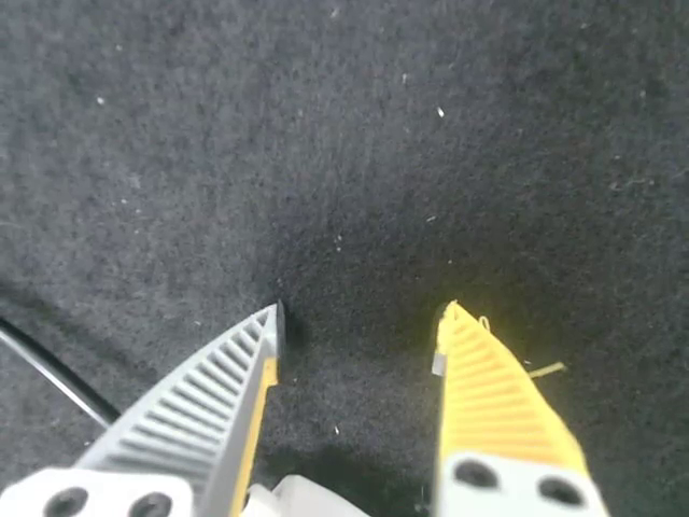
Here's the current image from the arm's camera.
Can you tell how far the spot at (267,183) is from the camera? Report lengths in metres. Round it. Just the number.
0.12

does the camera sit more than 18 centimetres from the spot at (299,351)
no

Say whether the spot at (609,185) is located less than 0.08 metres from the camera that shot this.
no

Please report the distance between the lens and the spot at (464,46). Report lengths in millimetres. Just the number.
111

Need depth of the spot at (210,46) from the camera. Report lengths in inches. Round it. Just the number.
4

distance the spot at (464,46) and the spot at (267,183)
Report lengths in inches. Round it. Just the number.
2

